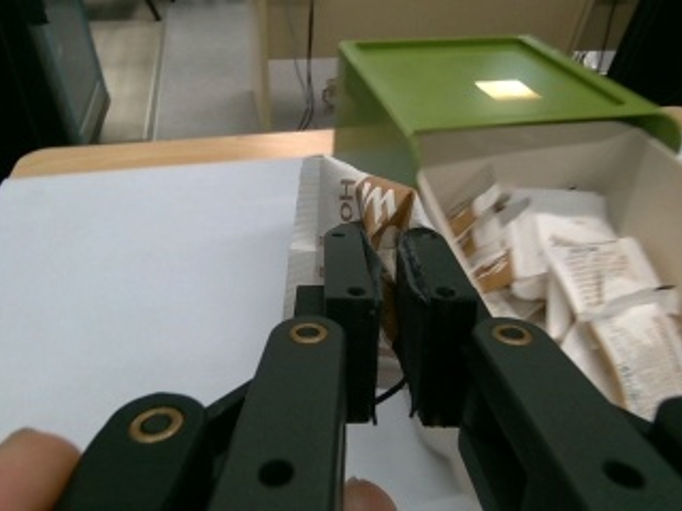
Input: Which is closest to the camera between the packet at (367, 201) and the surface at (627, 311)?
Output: the packet at (367, 201)
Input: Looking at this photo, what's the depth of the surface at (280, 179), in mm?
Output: around 396 mm
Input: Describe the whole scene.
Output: A black gripper is holding a white and brown packet over a white surface on a wooden table. To the right is an open box with a green top and a pale inside, holding several similar packets. Fingertips show at the bottom edge, and dark objects, cables and the floor are visible in the background.
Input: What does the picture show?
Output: A black gripper holds a white and brown packet beside a green and white box containing more packets.
